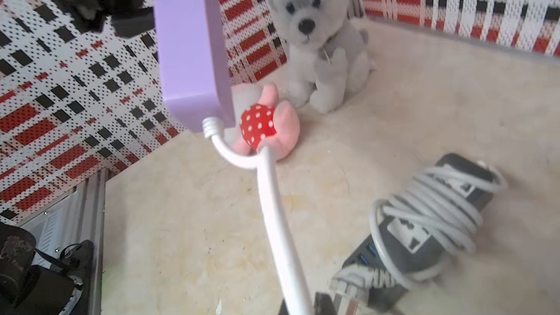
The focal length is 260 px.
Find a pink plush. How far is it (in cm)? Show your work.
Location: (282, 129)
Opposite edges: (245, 110), (293, 148)
Apparent span = sqrt((293 - 245)^2 + (148 - 110)^2) = 61 px
True span: about 10.0 cm
Depth = focal length * true span / apparent span = 260 * 10.0 / 61 = 42.6 cm
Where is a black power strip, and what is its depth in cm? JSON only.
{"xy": [413, 257], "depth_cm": 22.9}
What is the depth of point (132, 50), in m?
0.530
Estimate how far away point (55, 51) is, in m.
0.473
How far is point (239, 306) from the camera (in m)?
0.300
